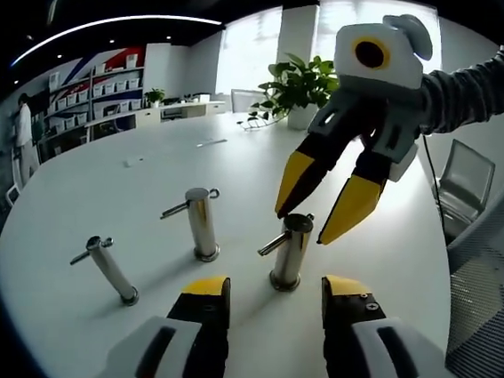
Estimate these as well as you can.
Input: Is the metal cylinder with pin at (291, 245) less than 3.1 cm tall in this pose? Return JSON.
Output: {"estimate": false}
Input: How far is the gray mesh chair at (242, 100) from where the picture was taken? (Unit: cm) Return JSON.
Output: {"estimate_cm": 157.6}
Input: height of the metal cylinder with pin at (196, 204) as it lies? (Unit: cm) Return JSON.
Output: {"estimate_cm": 6.5}
